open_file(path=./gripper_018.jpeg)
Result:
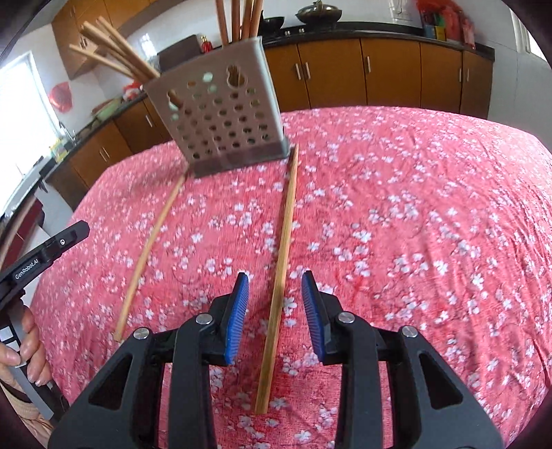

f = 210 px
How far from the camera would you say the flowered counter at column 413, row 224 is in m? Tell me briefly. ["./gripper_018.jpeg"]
Approximately 0.147 m.

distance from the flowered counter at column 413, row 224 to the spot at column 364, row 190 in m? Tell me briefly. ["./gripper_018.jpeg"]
About 0.056 m.

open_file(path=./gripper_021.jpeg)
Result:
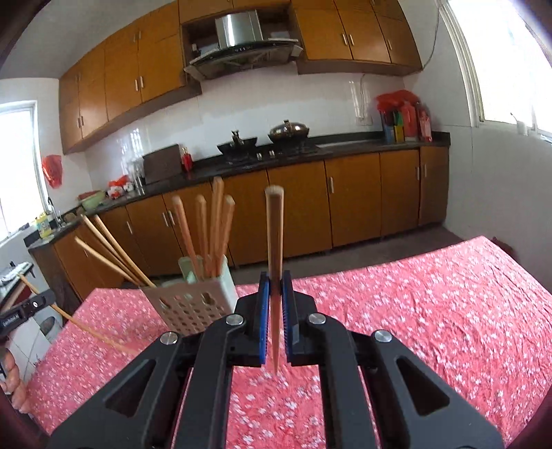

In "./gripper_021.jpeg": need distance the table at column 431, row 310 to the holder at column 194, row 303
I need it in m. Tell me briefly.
I get 0.394 m.

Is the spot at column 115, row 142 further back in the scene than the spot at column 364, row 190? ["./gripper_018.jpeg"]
Yes

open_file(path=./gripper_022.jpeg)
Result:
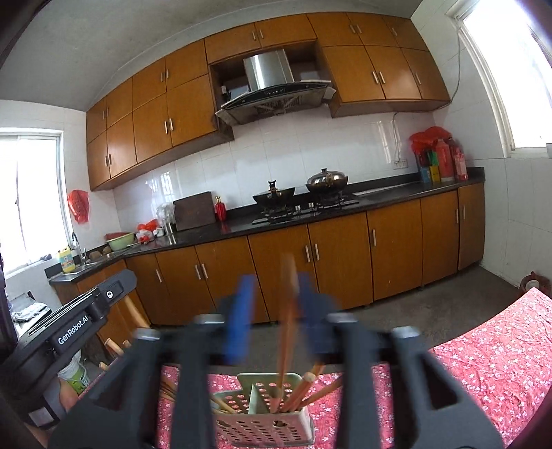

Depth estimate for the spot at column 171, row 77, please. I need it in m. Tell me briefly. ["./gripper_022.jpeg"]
Maybe 1.360 m.

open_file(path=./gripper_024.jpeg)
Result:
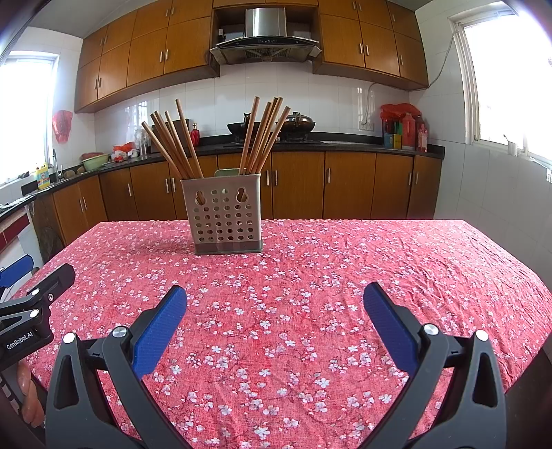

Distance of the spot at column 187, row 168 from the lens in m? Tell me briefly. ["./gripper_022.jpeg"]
Close to 1.889 m.

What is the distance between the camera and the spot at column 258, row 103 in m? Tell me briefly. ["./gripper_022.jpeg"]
The camera is 1.375 m from the spot at column 258, row 103.

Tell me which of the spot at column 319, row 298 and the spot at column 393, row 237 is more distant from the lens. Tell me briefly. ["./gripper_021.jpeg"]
The spot at column 393, row 237, I'd say.

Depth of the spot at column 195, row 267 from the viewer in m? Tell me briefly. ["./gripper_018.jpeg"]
0.172 m.

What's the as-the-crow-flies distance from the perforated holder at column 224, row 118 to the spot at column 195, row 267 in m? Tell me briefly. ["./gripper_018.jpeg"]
Around 0.155 m, point to point.

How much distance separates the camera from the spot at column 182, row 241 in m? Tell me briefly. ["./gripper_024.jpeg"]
Depth: 0.430 m.

